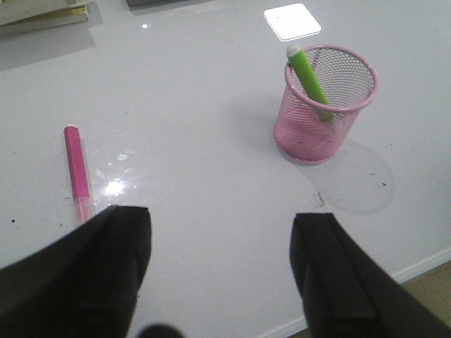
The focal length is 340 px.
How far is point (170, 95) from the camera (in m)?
0.447
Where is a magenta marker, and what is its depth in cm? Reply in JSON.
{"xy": [80, 190], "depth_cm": 35.6}
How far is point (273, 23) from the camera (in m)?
0.532
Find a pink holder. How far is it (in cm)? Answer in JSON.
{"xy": [311, 140], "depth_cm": 36.0}
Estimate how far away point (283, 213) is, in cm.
36.2
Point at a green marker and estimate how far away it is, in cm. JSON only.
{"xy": [297, 55], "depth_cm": 32.2}
